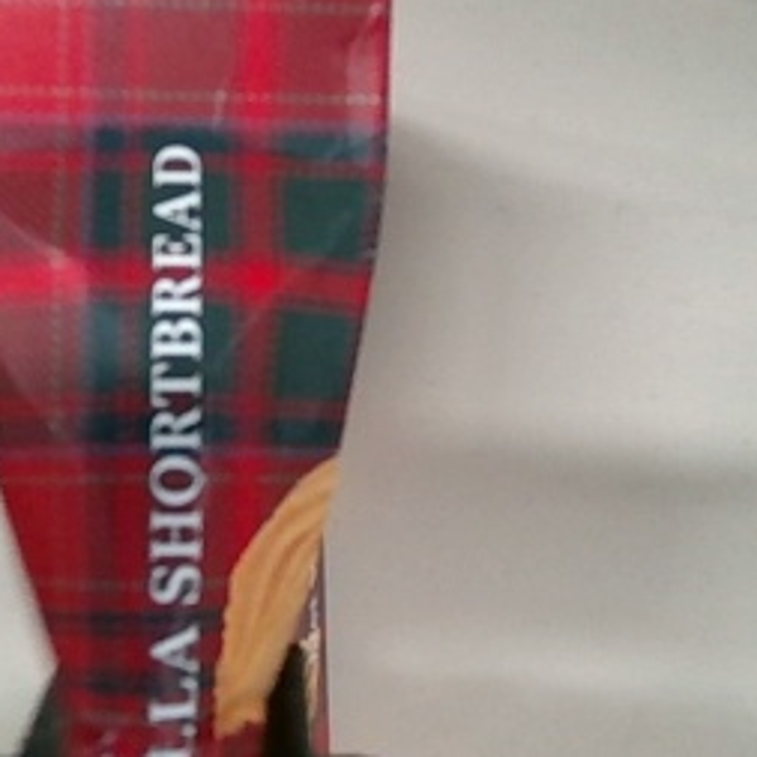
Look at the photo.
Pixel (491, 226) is 0 cm above the tabletop.
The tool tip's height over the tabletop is 4 cm.
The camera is 20 cm above the tabletop.
